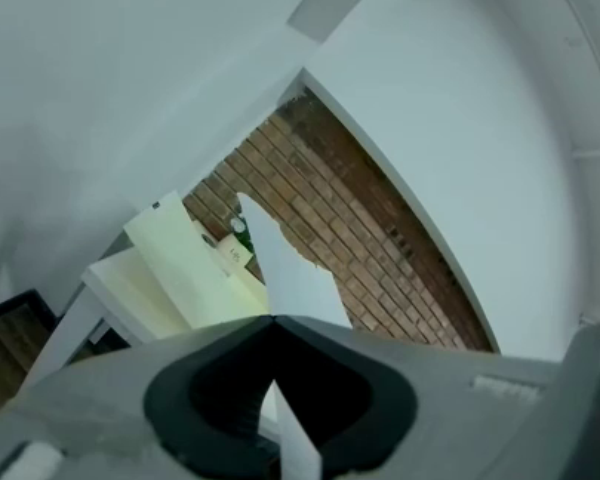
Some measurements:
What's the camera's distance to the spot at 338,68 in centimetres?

Looks like 62.9 cm.

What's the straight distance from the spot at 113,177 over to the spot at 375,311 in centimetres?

About 114.7 cm.

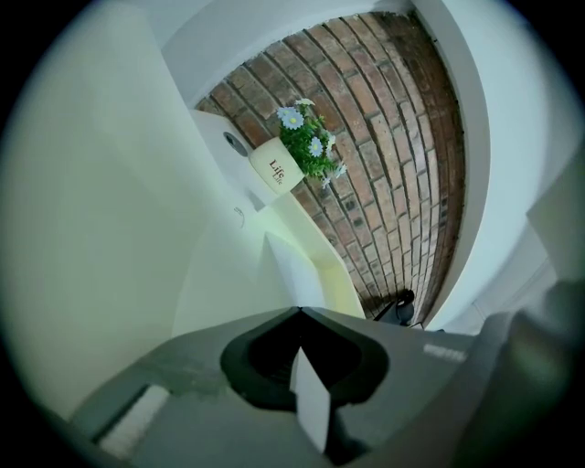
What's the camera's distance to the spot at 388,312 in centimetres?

Looks like 67.3 cm.

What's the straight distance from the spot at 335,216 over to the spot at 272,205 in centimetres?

About 31.2 cm.

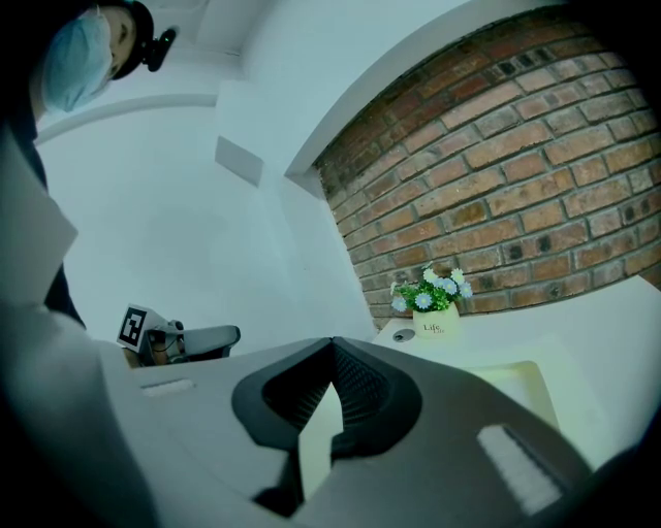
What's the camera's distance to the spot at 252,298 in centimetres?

Looks like 50.8 cm.

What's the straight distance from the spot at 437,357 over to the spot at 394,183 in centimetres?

About 45.8 cm.

